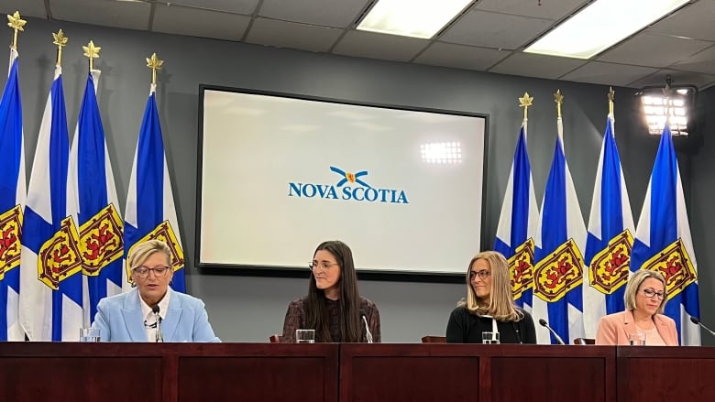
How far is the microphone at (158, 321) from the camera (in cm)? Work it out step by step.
Edge pixels: (155, 305), (159, 342)
True size across the line of sight ≈ 15.0 cm
Apparent size = √((159 − 155)² + (342 − 305)²) = 37 px
Focal length ≈ 860 px
Distance = focal length × true size ÷ apparent size = 860 × 15.0 ÷ 37 = 348.6 cm
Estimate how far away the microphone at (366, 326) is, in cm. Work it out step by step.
Edge pixels: (364, 314), (369, 343)
True size across the line of sight ≈ 13.1 cm
Apparent size = √((369 − 364)² + (343 − 314)²) = 29 px
Distance = focal length × true size ÷ apparent size = 860 × 13.1 ÷ 29 = 388.5 cm
